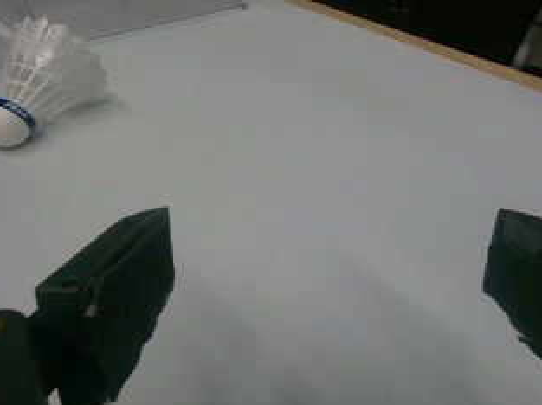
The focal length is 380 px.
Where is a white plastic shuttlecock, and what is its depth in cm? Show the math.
Location: (54, 75)
Opposite edges: (27, 137), (68, 34)
Span in the image = √((68 - 27)² + (137 - 34)²) = 111 px
Physical span ≈ 7.1 cm
Depth = focal length × physical span / span in the image = 380 × 7.1 / 111 = 24.3 cm
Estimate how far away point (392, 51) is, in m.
0.40
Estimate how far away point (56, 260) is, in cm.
17.9
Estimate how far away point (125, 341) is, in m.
0.07
